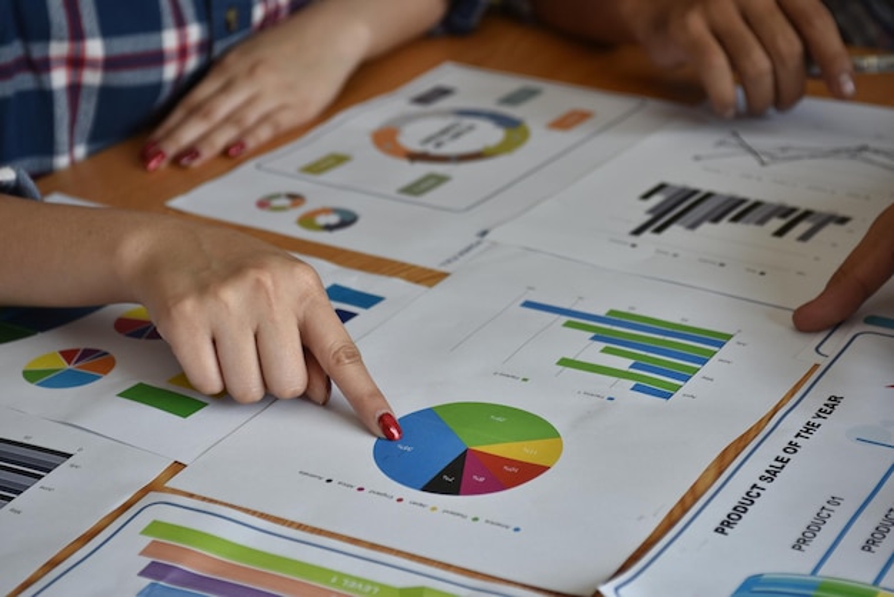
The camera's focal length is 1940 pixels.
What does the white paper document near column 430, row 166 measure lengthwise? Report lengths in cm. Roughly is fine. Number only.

27

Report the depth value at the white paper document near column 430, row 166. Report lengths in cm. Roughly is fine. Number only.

104

